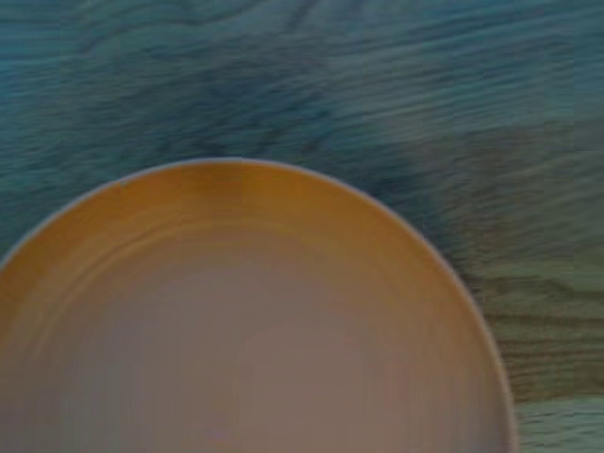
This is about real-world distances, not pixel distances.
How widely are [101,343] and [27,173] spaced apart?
0.075 meters

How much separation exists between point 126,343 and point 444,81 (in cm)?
15.9

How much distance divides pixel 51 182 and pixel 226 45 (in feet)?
0.291

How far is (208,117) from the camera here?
0.226 meters

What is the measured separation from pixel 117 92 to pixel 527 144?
0.533 ft

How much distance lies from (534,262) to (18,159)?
206 millimetres

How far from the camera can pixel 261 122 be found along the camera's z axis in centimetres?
22.5

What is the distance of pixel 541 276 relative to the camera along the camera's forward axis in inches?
8.48

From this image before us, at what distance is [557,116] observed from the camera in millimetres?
218

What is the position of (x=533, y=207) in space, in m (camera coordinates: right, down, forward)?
(0.085, -0.009, 0.217)

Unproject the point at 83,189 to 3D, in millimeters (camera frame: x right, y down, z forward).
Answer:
(-90, -16, 227)

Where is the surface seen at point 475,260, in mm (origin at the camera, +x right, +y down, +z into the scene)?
(63, 12, 217)

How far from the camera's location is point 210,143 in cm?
22.5

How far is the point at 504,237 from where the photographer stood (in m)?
0.217

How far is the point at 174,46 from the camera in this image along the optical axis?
0.753 feet

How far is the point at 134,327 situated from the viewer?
8.57 inches

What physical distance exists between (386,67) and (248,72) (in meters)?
0.055

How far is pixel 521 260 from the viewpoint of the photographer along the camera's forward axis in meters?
0.216
